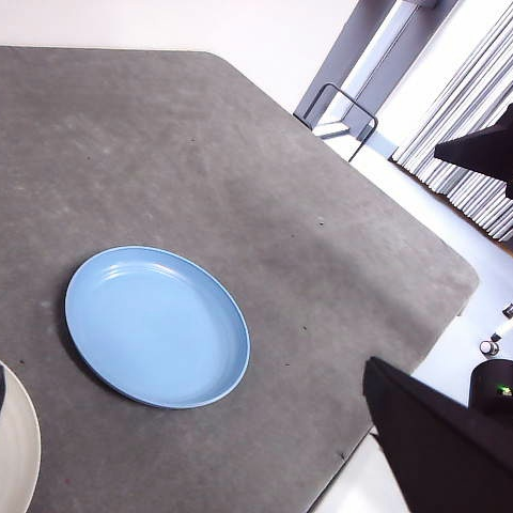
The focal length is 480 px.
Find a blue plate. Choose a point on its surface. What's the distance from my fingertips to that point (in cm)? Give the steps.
Where the fingertips would meet: at (190, 373), depth: about 12.3 cm
Blue plate: at (158, 328), depth: about 50.6 cm
Forward = object depth - fingertip depth = 50.6 - 12.3 = 38.3 cm
Right of the fingertips: about -3.0 cm
Down from the fingertips: about 4.6 cm
Total distance = sqrt(forward^2 + right^2 + down^2) = sqrt(38.3^2 + (-3.0)^2 + 4.6^2) = 38.7 cm
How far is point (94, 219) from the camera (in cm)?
59.7
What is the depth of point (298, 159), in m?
0.95
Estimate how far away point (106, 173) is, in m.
0.67
